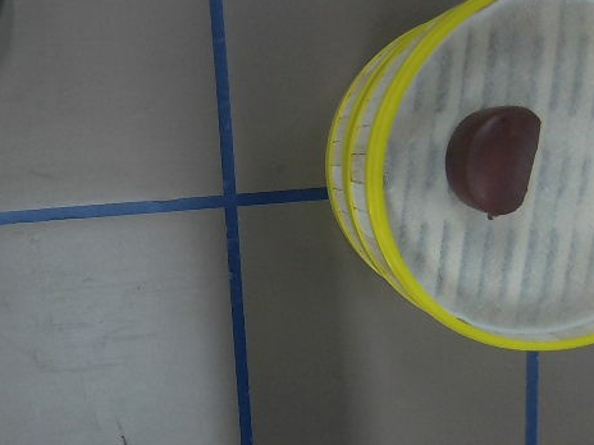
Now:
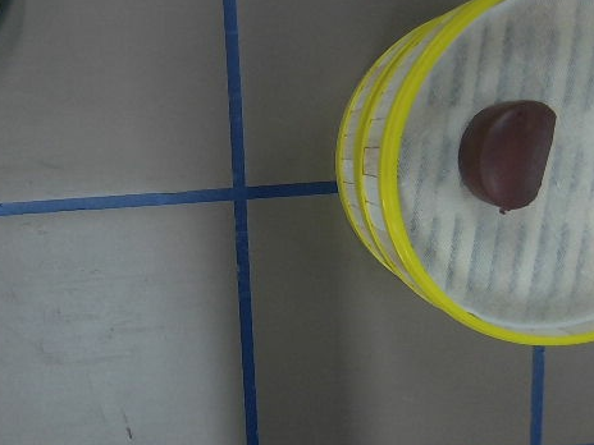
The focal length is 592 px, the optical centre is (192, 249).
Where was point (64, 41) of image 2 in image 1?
[53, 51]
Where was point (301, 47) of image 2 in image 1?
[289, 54]
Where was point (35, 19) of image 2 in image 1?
[24, 30]
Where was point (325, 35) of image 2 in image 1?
[313, 41]
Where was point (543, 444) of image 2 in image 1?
out of view
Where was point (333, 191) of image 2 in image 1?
[324, 197]
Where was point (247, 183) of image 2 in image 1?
[238, 190]
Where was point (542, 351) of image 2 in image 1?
[535, 355]
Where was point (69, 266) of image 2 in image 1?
[61, 275]
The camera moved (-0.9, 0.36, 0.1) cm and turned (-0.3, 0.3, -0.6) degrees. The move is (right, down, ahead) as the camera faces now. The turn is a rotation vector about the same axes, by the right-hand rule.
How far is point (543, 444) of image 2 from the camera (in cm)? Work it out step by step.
Same point in image 1: out of view, so can't triangulate
Depth ~ 50.3 cm
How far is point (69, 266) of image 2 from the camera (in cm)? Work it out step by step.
Same point in image 1: (61, 275)
Lens distortion: small
Without the rotation = (61, 275) rotated by (0.3, -0.3, 0.6) degrees = (58, 271)
Disparity in x = 58 - 69 = -11 px
Pixels from centre = 58 - 192 = -134 px
Depth = (focal length * move right - pixels from centre * move ahead) / disparity = (592 * (-0.9) - (-134) * 0.1) / (-11) = (-532.8 - (-13.4)) / (-11) = -519.4 / (-11) = 47.2 cm
